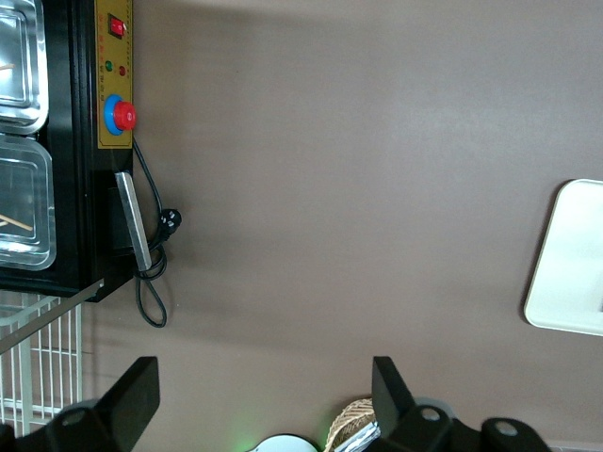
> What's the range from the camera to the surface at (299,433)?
688 millimeters
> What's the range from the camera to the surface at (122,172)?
511 millimeters
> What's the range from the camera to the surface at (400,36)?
523 millimeters
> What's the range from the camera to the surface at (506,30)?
513 millimeters
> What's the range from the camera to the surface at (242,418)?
690 millimeters
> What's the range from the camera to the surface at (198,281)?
636 millimeters
